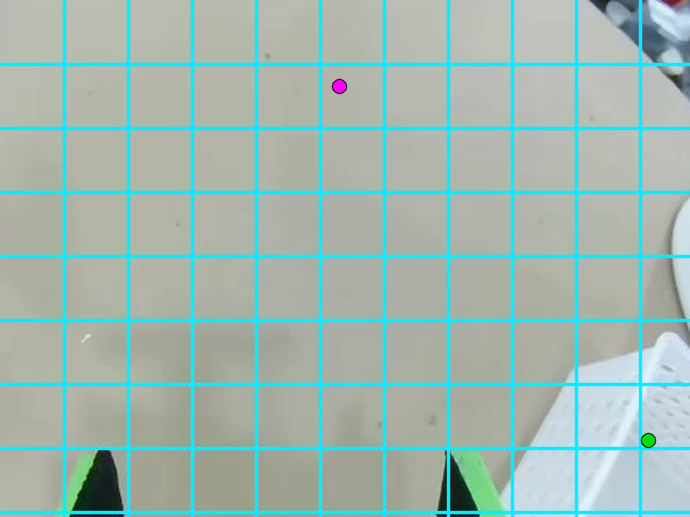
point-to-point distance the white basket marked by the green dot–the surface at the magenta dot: 0.257 m
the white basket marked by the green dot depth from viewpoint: 0.286 m
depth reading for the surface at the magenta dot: 0.282 m
